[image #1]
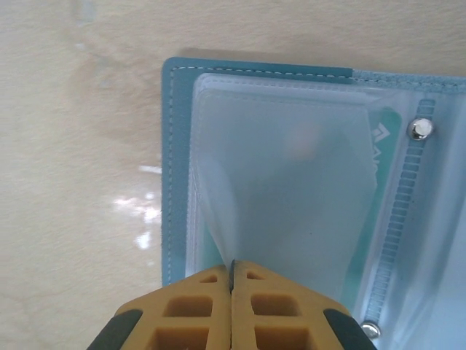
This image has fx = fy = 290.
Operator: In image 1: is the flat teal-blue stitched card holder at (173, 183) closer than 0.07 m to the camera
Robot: no
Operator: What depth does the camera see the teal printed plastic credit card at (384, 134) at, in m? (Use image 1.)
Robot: 0.089 m
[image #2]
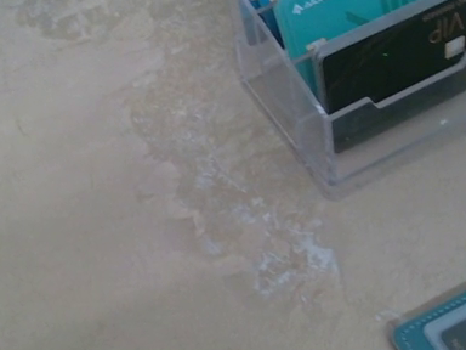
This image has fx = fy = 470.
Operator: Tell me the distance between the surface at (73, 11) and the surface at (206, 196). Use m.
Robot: 0.183 m
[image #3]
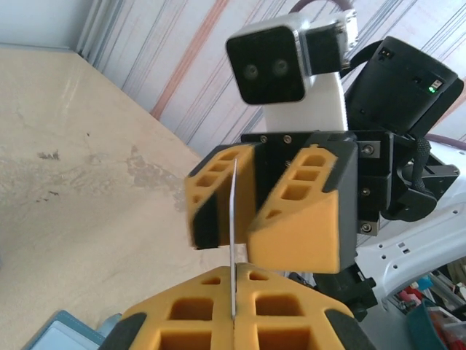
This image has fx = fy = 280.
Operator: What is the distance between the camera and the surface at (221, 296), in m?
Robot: 0.070 m
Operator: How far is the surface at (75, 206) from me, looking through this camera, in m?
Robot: 0.388 m
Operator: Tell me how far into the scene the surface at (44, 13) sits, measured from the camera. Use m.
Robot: 0.674 m
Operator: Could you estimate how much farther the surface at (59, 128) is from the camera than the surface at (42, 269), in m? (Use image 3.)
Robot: 0.176 m
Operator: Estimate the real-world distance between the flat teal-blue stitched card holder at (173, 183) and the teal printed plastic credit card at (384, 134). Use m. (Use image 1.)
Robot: 0.074 m
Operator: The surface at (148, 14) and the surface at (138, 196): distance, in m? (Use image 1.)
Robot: 0.065 m
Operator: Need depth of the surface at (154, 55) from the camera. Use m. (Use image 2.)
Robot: 0.308 m
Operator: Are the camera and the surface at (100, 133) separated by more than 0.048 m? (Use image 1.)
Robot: yes
